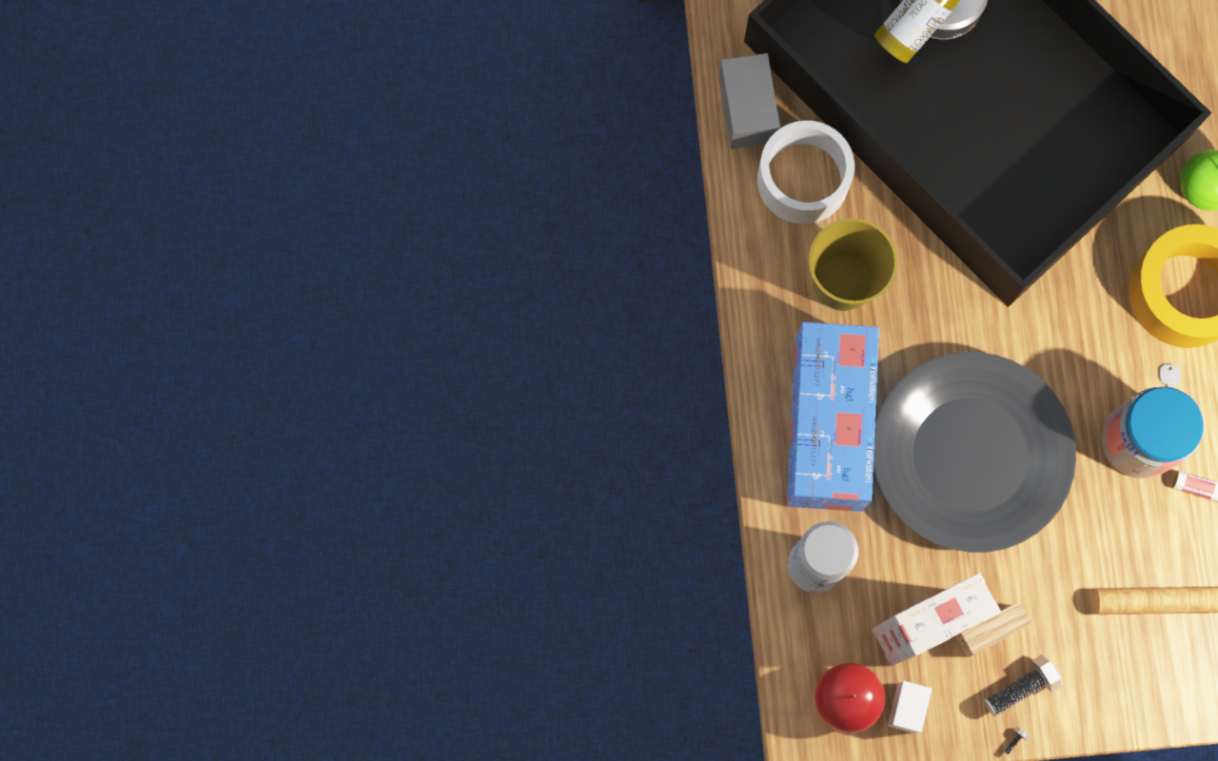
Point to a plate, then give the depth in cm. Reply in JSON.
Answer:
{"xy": [974, 452], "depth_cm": 194.0}

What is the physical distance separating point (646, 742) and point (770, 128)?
1.008m

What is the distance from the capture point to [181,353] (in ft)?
9.029

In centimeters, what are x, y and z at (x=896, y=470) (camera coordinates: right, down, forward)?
(27.9, 8.7, 192.7)

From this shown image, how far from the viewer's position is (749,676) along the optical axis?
2.664m

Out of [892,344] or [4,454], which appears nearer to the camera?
[892,344]

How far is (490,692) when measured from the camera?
266.0 centimetres

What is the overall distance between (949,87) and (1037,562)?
487mm

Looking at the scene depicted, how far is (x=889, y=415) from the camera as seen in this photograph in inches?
76.00

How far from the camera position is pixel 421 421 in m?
2.733

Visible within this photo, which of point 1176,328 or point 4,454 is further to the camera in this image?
point 4,454

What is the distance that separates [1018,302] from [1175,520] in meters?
0.261

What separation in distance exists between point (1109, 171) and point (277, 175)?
126.3 centimetres

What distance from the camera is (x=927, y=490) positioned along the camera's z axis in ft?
6.339

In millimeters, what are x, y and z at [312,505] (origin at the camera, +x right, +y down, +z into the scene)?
(-404, 170, 2710)

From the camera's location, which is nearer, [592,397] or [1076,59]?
[1076,59]

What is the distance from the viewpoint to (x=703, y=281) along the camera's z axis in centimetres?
277.2

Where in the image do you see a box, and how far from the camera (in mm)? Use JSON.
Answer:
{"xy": [935, 619], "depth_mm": 1752}

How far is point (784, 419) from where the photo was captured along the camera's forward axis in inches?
76.78
